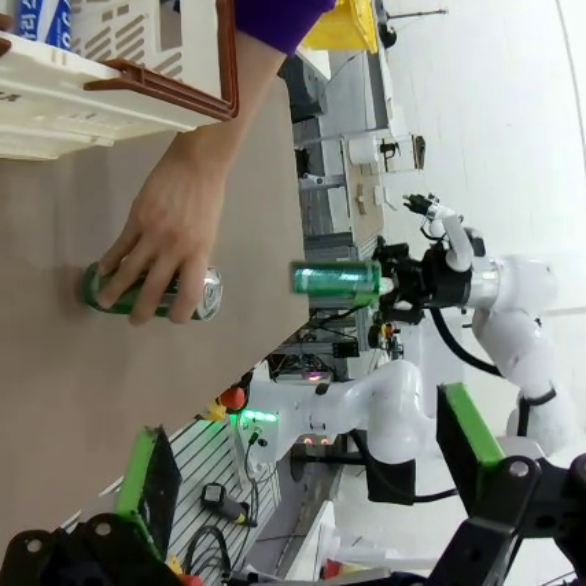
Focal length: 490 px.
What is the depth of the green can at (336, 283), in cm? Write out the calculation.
Real size ~ 5.1 cm
Endpoints: (336, 262), (336, 297)
Size in the image = 297 - 262 = 35 px
Depth = focal length * real size / size in the image = 490 * 5.1 / 35 = 71.4 cm
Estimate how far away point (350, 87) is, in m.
4.699
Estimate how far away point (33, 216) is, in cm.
41.0
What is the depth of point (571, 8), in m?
3.976
